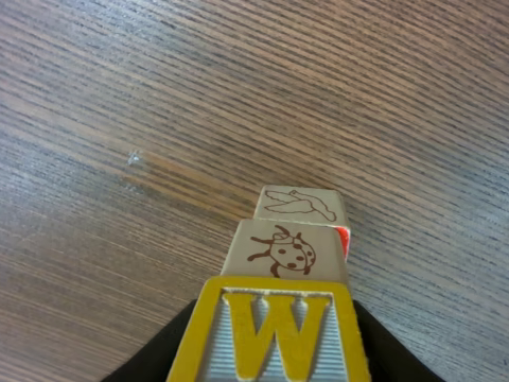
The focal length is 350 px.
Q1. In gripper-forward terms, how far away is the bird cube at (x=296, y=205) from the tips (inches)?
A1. 1.2 in

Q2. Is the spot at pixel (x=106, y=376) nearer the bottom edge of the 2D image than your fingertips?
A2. Yes

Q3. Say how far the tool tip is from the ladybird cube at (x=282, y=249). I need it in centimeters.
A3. 2.1 cm

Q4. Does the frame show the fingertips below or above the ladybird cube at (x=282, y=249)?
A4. Below

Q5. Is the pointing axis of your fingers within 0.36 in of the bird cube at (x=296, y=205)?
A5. No

